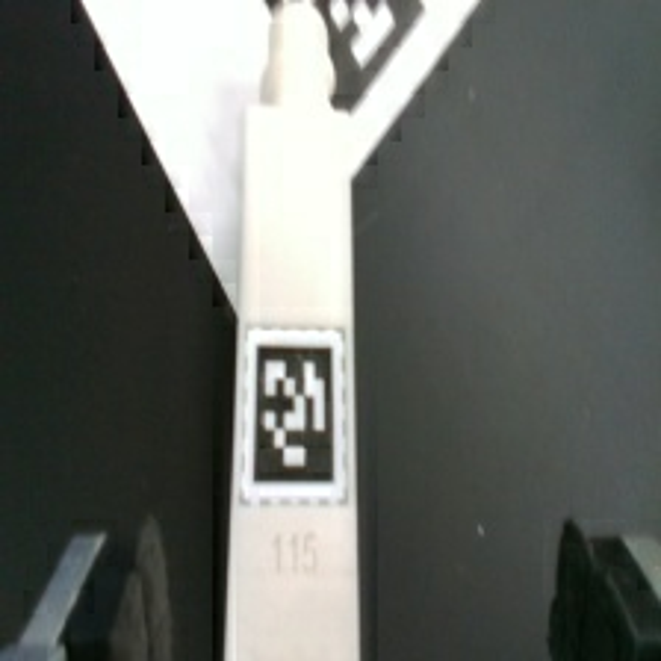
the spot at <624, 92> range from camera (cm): 17.9
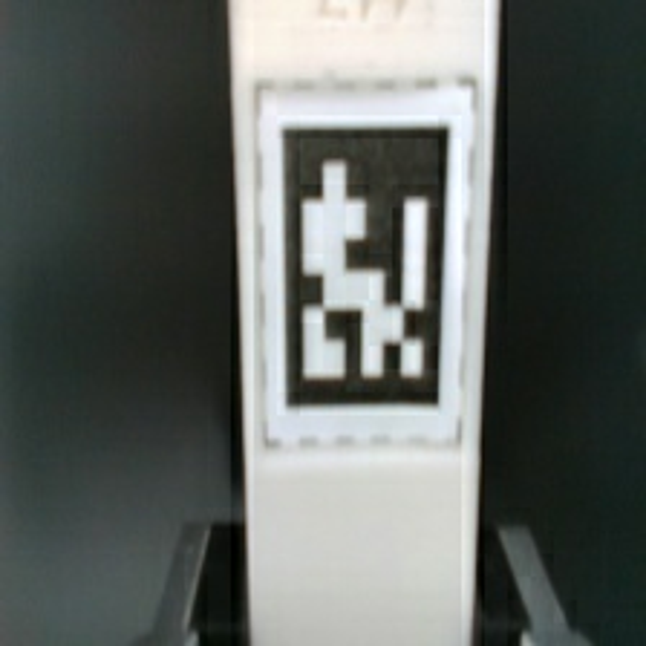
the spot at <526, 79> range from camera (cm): 10.4
